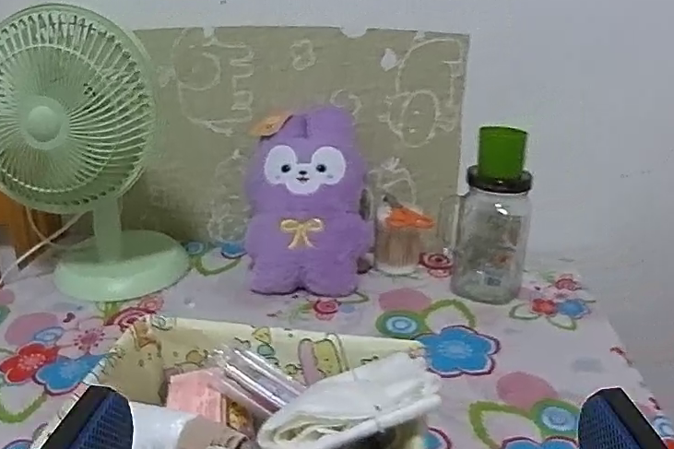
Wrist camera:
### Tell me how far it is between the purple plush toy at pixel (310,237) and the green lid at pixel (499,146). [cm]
22.0

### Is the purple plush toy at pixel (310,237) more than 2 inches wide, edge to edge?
yes

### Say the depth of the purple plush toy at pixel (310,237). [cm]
60.4

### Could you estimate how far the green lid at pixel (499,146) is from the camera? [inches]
22.2

